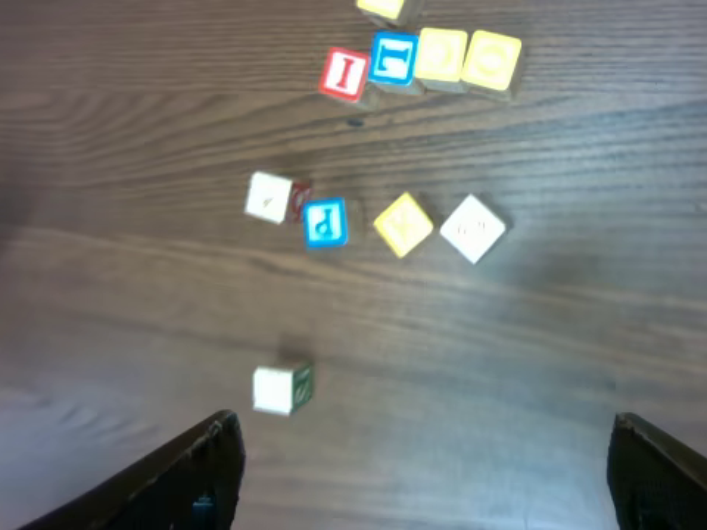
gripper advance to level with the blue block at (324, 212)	9.0 inches.
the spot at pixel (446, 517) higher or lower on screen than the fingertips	Lower.
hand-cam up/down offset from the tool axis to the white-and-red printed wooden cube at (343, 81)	2.0 inches up.
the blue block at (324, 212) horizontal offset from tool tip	2.6 inches left.
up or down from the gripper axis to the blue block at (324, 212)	Down.
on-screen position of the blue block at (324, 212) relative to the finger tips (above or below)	Above.
